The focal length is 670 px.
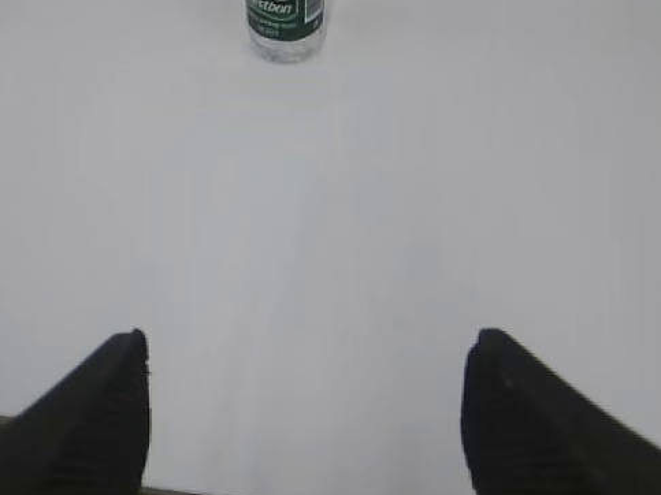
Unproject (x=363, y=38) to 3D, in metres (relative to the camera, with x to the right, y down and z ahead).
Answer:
(0.026, -0.163, 0.519)

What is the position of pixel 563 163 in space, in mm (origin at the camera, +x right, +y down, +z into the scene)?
(157, -57, 458)

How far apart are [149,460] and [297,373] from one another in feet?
0.284

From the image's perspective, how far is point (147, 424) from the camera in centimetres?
11.8

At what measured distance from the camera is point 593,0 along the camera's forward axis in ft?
1.808

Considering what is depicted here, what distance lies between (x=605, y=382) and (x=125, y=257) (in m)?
0.283

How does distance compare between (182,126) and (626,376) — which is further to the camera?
(182,126)

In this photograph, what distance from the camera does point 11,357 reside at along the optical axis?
1.211ft

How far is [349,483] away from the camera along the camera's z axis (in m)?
0.341

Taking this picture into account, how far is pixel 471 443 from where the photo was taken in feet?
0.383

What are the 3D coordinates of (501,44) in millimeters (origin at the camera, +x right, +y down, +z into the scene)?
(133, -158, 521)

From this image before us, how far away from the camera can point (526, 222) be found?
0.430 metres

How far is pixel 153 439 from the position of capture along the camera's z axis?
1.147 feet

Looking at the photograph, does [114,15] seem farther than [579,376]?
Yes

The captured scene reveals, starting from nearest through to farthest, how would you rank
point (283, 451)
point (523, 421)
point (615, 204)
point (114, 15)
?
point (523, 421), point (283, 451), point (615, 204), point (114, 15)

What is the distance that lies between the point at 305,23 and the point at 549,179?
0.200 m

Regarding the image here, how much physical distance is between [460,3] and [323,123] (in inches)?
6.88

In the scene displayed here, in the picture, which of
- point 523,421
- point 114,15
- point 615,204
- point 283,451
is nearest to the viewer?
point 523,421

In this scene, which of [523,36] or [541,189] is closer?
[541,189]

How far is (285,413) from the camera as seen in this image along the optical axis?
35.9cm

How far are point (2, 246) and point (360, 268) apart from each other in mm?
219

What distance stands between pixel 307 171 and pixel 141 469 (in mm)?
344

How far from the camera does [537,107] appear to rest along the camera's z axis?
0.484m
